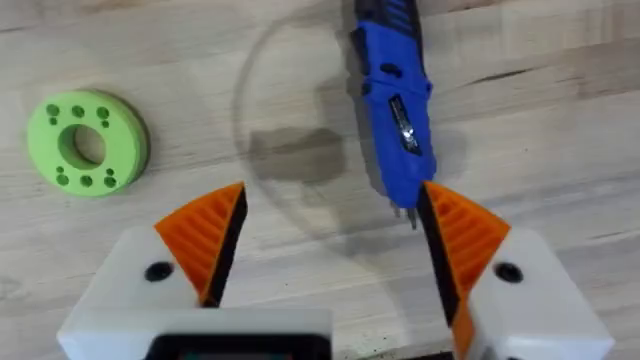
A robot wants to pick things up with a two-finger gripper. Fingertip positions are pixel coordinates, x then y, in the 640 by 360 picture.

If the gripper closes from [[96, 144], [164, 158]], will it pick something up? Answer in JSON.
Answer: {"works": true}

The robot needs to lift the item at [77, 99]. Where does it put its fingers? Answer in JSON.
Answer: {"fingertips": [[65, 80], [94, 140]]}

